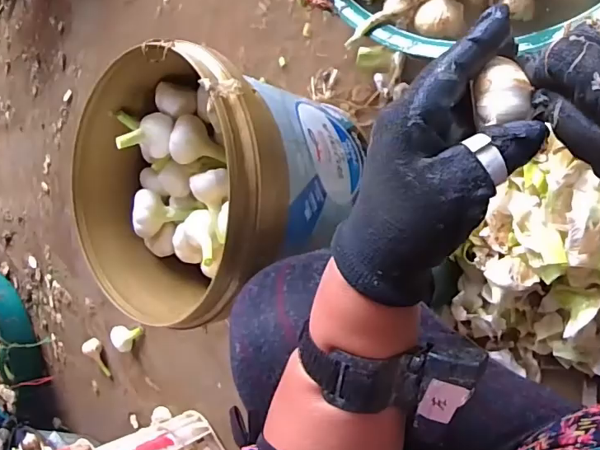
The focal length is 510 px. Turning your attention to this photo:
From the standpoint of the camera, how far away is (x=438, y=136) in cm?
23.8

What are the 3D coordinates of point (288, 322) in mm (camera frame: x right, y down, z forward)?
(-11, 70, 366)

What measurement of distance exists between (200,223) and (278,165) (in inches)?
6.63

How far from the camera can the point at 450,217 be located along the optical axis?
0.231m

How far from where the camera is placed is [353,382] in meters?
0.277

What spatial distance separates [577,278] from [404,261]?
394mm

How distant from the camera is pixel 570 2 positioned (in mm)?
479

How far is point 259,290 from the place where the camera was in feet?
1.303

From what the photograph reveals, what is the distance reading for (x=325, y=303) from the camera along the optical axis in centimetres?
28.1

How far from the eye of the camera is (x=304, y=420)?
299mm

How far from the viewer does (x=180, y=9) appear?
1087mm

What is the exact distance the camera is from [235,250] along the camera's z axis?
1.615 ft

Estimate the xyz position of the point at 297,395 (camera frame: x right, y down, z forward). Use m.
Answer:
(-0.008, 0.105, 0.305)

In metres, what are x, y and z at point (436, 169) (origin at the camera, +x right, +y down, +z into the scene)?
(0.065, -0.026, 0.233)
